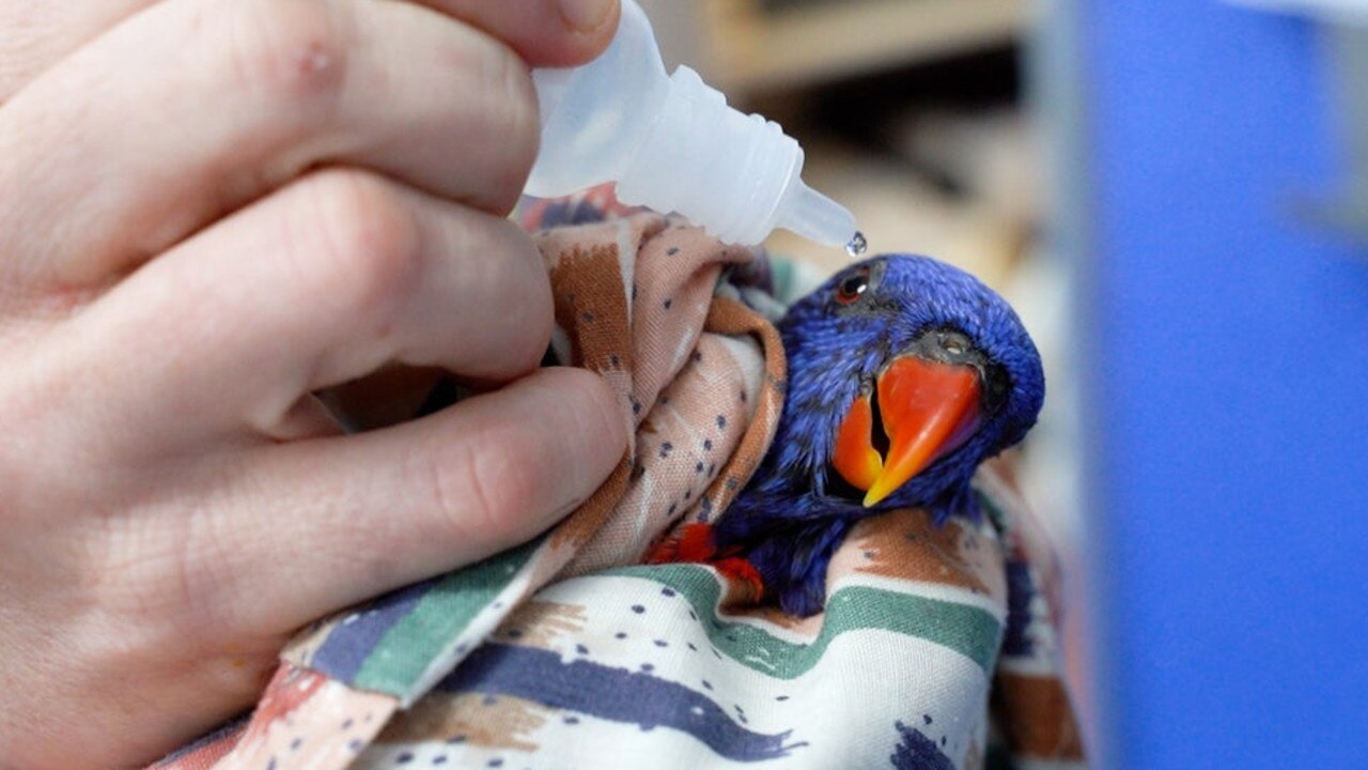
what is distance between the rainbow lorikeet at (873, 419) and the patterned cloth at (678, 629)
In inches, please.
Answer:
1.9
Need depth of the patterned cloth at (678, 629) from the camera. In inches, please.
Answer:
8.3
How far apart are point (765, 587) and point (792, 480) in real space, point to point (inches)?
Answer:
0.5
what depth is point (892, 629) at
In inches, please.
Answer:
8.6
Determine whether the rainbow lorikeet at (873, 419) is positioned at a distance of less than 20 inches from the camera.
Answer:
Yes.
Based on this photo, what's the distance between point (943, 301) and point (892, 629) (inches)?
Answer:
2.1
How far into the scene is point (792, 480), counting from the camera (inches)?
Answer:
9.5
Point (765, 587) — depth (inches)?
Answer:
9.5
